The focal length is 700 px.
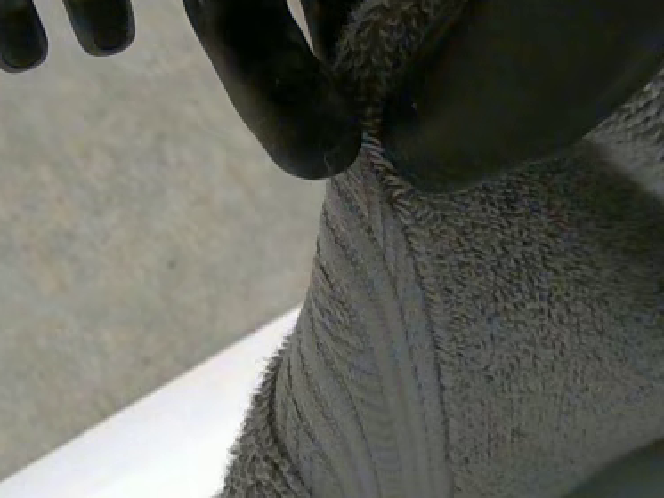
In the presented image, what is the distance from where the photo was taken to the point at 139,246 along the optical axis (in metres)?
0.657

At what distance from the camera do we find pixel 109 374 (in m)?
0.662

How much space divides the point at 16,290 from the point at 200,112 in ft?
0.773

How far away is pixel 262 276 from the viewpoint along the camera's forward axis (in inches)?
27.49

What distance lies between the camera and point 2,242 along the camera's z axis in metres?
0.619

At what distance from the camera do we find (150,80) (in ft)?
2.107

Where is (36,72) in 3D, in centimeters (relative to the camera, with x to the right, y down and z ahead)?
(-26.3, -15.7, 61.1)

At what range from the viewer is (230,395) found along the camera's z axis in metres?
0.593

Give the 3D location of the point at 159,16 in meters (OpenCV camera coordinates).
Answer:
(-0.159, -0.214, 0.638)

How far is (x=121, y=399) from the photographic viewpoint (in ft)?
2.191

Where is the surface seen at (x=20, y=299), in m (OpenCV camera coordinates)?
(-0.285, 0.047, 0.630)

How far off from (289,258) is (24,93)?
0.949 feet

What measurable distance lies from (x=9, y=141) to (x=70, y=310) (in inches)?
6.39

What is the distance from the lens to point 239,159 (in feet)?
2.222

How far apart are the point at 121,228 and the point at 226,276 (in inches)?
4.36

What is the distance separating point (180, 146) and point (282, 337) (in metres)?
0.205

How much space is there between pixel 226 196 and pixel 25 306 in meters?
0.212

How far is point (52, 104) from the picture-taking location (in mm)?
618
